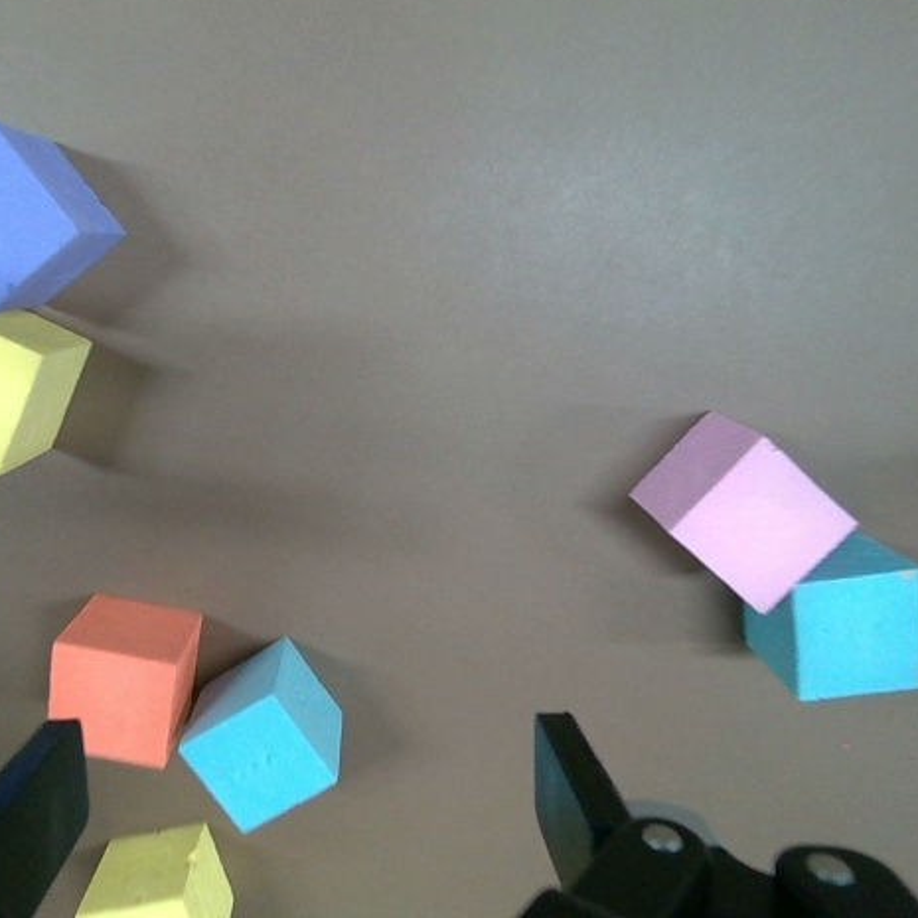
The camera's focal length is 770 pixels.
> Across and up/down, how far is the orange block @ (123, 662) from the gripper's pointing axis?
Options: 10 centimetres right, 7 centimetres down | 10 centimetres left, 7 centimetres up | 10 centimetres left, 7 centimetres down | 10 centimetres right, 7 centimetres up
10 centimetres left, 7 centimetres down
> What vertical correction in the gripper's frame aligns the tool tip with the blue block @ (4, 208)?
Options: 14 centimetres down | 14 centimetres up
14 centimetres up
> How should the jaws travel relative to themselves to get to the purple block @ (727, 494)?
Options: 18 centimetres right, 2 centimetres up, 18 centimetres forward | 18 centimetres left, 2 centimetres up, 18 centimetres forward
18 centimetres right, 2 centimetres up, 18 centimetres forward
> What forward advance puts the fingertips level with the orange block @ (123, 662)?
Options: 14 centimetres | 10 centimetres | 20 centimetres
20 centimetres
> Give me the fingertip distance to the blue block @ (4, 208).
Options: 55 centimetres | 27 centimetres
27 centimetres
